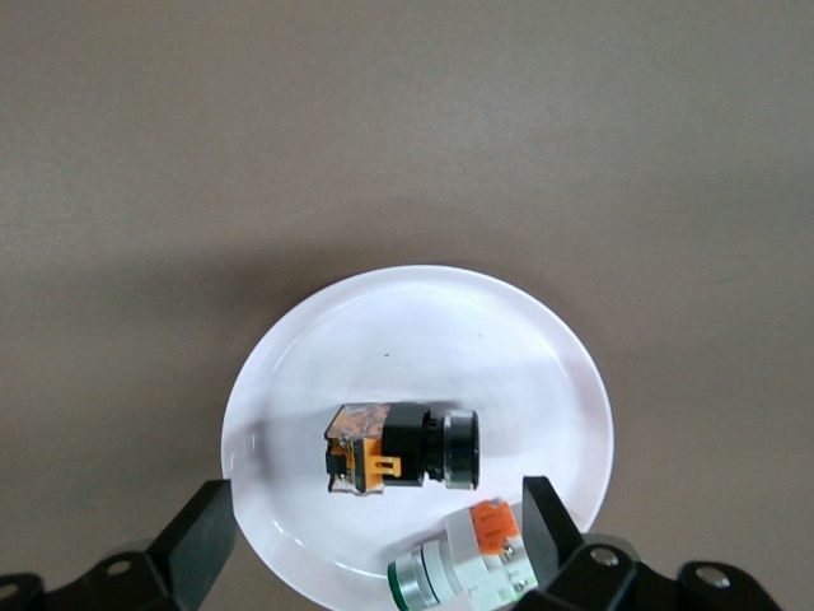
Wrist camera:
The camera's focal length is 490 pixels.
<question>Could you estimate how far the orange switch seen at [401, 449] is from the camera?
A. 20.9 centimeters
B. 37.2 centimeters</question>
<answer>A</answer>
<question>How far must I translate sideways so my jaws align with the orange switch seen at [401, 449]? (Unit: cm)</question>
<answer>0.8 centimeters right</answer>
